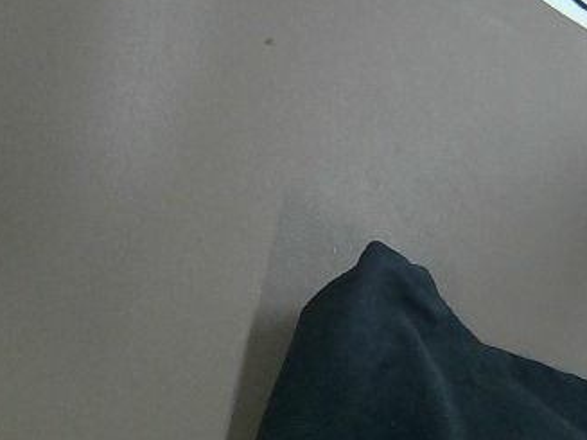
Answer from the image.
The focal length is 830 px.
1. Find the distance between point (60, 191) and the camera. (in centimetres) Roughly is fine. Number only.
29
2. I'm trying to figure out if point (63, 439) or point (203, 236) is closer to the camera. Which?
point (63, 439)
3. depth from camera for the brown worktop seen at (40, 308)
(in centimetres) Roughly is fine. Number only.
27
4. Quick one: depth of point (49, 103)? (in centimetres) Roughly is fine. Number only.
30
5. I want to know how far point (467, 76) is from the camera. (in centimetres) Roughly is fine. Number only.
40
